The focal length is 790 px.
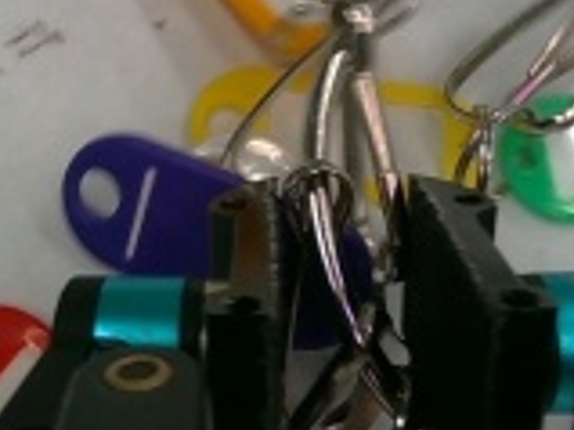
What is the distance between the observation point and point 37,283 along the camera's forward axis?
116mm

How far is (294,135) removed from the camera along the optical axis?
0.370 ft

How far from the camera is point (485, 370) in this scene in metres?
0.073

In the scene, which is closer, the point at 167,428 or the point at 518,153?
the point at 167,428

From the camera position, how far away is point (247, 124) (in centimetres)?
12.5

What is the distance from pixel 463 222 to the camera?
0.284ft

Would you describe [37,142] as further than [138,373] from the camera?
Yes

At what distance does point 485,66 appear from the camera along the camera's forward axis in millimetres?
134

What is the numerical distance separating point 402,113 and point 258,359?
66 mm

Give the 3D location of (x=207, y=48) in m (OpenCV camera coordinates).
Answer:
(-0.013, -0.028, 0.131)

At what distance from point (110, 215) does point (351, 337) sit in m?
0.045

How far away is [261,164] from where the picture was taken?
0.366 ft

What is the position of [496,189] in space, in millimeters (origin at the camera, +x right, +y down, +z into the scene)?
(33, -4, 126)

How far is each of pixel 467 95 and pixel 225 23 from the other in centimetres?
4.2

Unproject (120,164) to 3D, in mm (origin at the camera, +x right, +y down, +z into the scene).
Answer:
(-26, -8, 120)

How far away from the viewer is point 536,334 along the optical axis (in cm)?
7.2

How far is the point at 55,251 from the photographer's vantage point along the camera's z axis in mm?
117

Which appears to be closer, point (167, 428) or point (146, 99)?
point (167, 428)

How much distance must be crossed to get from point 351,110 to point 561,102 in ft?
0.144

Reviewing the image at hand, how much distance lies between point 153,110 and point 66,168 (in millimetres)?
17

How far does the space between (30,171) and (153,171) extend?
0.020 m
